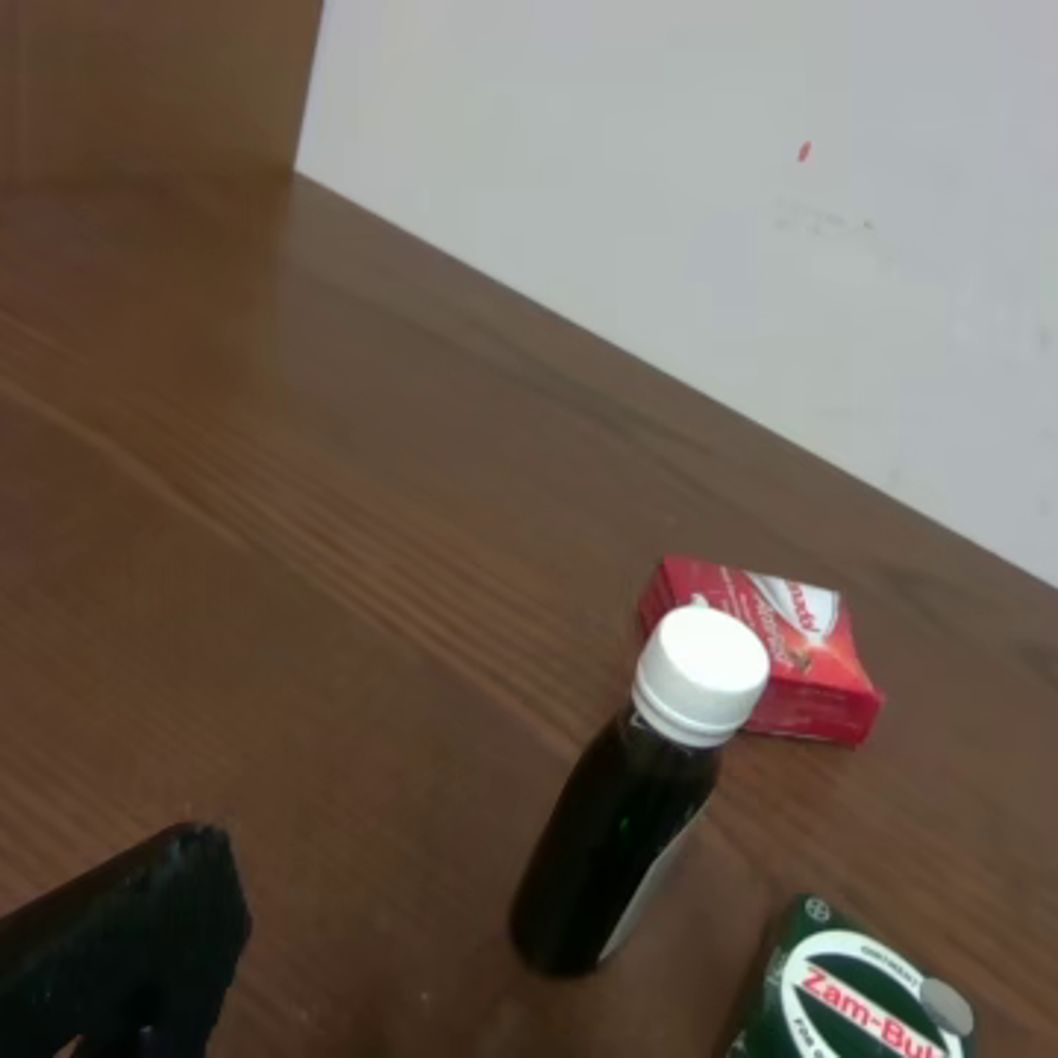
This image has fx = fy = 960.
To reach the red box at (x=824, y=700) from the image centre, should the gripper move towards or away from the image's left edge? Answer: away from
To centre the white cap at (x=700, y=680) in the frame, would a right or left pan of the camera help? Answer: right
